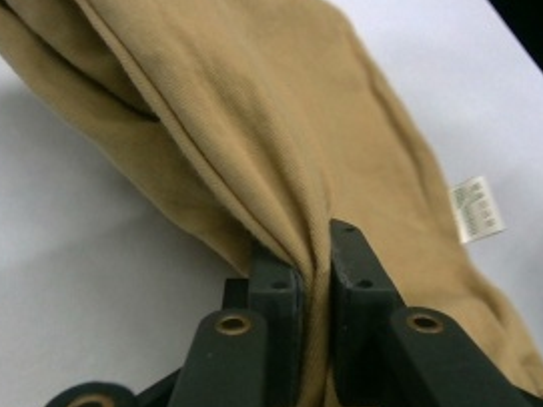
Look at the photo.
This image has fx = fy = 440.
Estimate the camera-relative 3D coordinates of the small white label. Units: centimeters. Axes: x right, y down, z forward.
(9.0, 0.0, 18.1)
